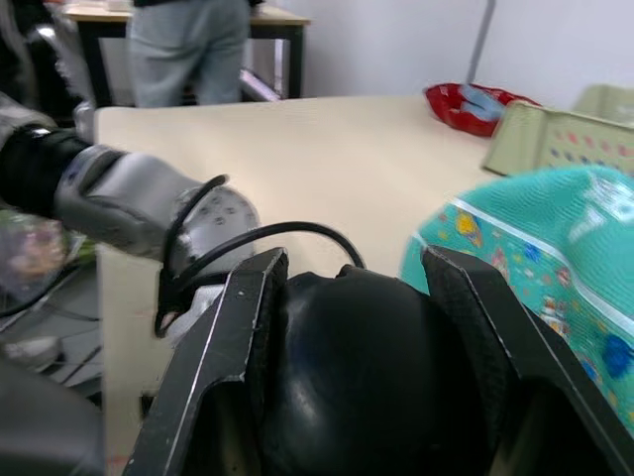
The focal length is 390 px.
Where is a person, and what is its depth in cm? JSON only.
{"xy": [187, 46], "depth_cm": 106.9}
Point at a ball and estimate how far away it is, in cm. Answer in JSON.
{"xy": [367, 367], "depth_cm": 6.6}
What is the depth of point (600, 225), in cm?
19.0
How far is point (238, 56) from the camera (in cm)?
118.7
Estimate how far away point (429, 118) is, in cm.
74.9
